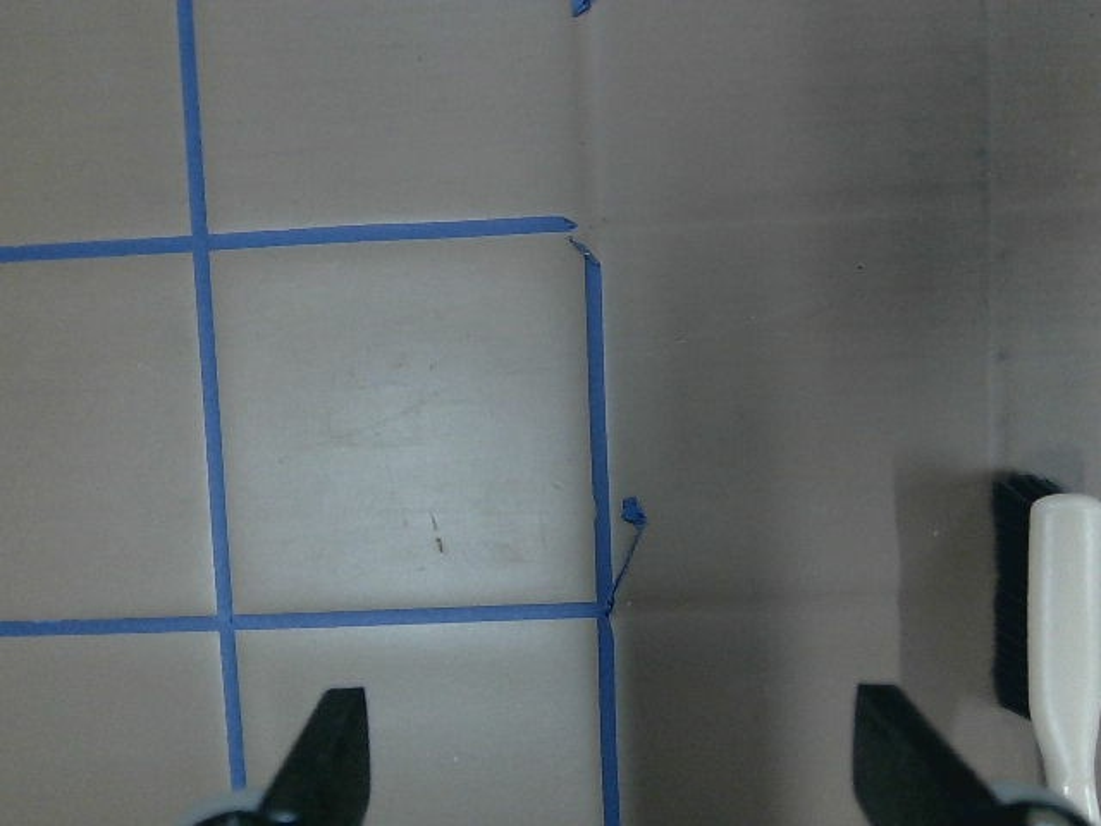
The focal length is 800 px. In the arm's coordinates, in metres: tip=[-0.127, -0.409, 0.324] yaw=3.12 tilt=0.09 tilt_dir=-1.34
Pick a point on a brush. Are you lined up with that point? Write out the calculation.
Brush: at (1045, 525)
Where the gripper would land: (592, 496)
Error right in the picture ≈ 0.243 m
Error up in the picture ≈ -0.012 m
Picture right, in the arm's axes = (cos(yaw), sin(yaw)) = (cos(3.12), sin(3.12)) = (-1.000, 0.022)
Picture up, in the arm's axes = (-sin(yaw), cos(yaw)) = (-0.022, -1.000)
Move = error right * picture right + error up * picture up = 0.243 * (-1.000, 0.022) + (-0.012) * (-0.022, -1.000) = (-0.243, 0.017) m
Target = tip + move = (-0.127, -0.409) + (-0.243, 0.017) = (-0.370, -0.392) m
Distance to move = sqrt((-0.243)^2 + 0.017^2) = 0.244 m
Lined up (within 0.02 m)? 0.244 >= 0.02, so no
